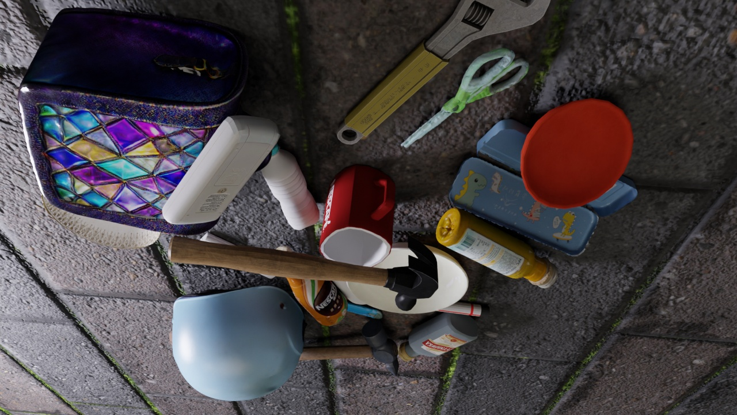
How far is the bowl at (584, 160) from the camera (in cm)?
56.2
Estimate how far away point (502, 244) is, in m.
0.693
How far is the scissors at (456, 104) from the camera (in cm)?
55.5
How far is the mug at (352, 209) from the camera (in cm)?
64.1
